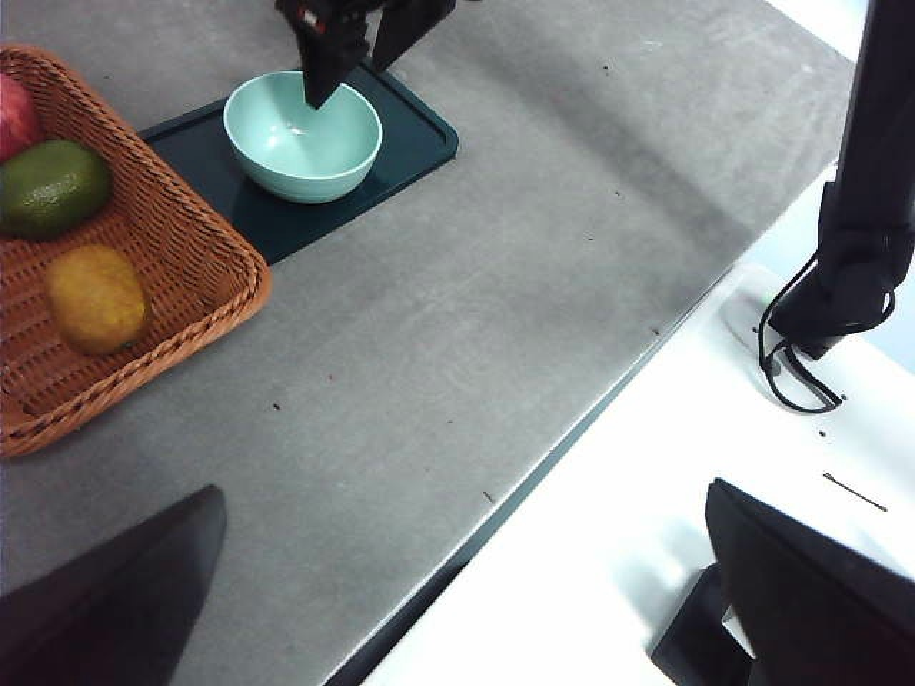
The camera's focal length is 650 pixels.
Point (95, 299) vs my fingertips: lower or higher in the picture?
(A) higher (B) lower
(A) higher
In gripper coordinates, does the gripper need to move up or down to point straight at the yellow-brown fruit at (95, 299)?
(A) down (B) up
(A) down
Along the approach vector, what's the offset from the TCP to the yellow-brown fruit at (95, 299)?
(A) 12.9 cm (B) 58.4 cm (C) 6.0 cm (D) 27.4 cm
(D) 27.4 cm
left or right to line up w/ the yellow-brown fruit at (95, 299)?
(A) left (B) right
(A) left
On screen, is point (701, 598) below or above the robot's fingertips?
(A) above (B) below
(B) below
